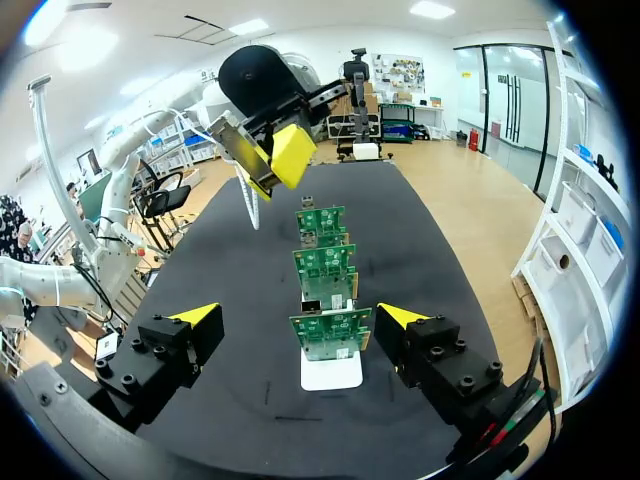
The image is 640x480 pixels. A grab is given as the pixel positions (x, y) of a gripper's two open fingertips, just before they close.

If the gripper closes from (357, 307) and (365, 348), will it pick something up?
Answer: Yes

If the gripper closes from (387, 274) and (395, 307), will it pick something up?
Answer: No

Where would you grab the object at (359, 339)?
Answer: [[281, 334], [379, 315]]

